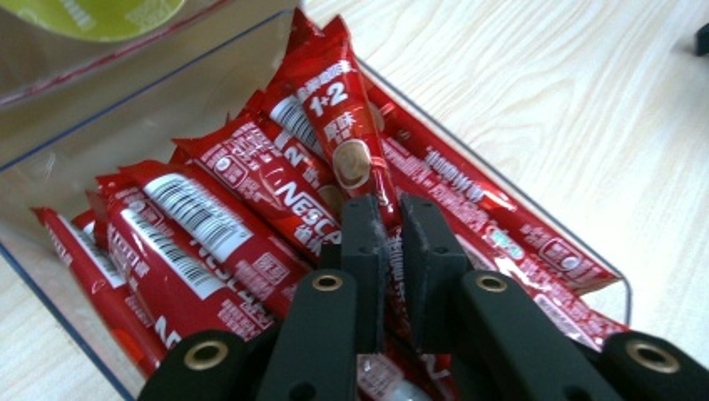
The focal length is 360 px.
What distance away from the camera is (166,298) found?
0.09 meters

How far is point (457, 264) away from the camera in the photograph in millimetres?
74

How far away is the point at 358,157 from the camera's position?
101 mm

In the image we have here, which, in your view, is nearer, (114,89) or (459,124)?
(114,89)

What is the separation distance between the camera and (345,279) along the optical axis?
70 mm

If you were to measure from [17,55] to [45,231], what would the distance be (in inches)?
2.34

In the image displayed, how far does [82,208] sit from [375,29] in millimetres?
223

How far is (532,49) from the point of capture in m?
0.27

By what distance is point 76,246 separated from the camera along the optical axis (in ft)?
0.35

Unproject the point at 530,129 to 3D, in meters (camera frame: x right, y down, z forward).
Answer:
(0.113, -0.046, 0.233)

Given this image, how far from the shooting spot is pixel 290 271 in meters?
0.11

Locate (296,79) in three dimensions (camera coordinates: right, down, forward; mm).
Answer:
(-21, -44, 132)

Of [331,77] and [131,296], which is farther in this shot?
[331,77]

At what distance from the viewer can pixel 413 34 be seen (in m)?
0.27

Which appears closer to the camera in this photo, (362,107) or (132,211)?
(132,211)

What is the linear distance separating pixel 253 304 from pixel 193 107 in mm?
82

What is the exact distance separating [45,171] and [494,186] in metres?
0.14

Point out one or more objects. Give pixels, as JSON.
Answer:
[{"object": "clear plastic tray", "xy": [76, 134]}]
